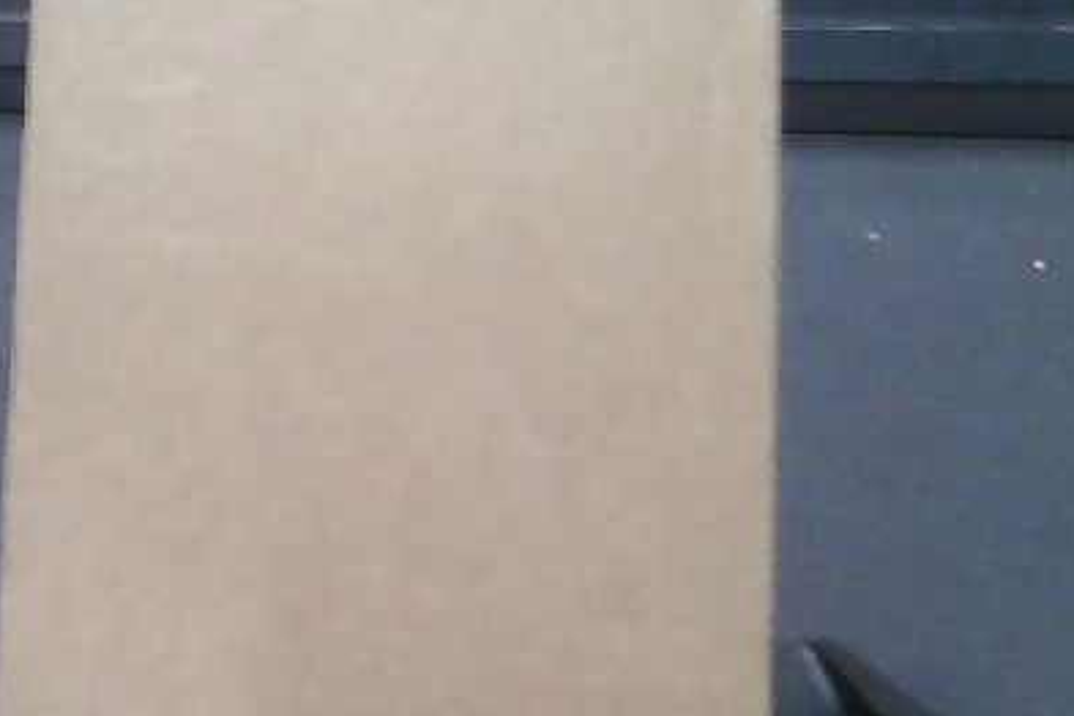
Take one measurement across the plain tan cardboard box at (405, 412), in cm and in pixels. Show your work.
Actual size ≈ 4.7 cm
Edge pixels: (12, 407), (775, 418)
Size in the image = √((775 − 12)² + (418 − 407)²) = 763 px
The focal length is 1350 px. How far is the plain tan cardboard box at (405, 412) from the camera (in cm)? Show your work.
Depth = focal length × actual size ÷ size in the image = 1350 × 4.7 ÷ 763 = 8.3 cm
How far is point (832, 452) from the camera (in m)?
0.666
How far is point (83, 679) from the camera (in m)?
0.083
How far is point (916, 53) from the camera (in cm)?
96.6
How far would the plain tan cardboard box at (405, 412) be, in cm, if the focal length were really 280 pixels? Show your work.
Depth = focal length × actual size ÷ size in the image = 280 × 4.7 ÷ 763 = 1.7 cm
